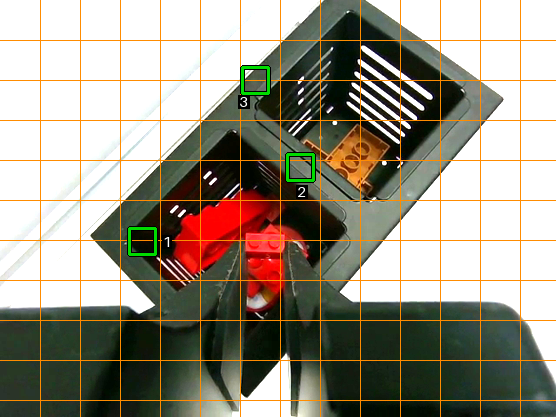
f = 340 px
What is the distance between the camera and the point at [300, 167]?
Roughly 0.166 meters from the viewpoint.
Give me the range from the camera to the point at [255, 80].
Estimated at 0.176 meters.
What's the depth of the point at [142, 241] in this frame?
0.176 meters, roughly.
